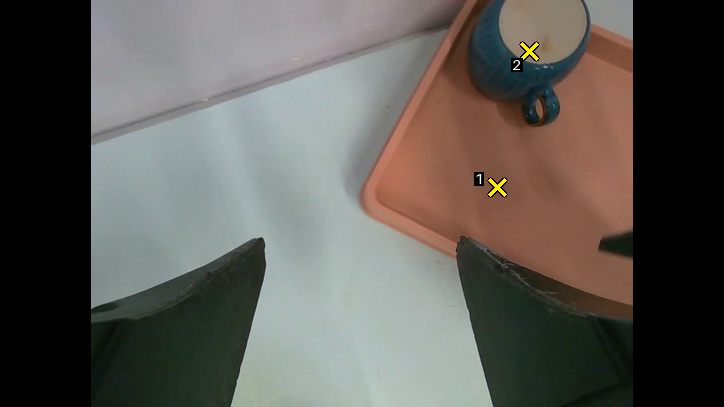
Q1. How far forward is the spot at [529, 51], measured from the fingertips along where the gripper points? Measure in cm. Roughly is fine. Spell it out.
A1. Fifteen centimetres.

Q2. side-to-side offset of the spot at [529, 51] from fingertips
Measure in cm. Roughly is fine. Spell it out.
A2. Twelve centimetres to the right.

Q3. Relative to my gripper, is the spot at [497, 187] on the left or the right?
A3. Right.

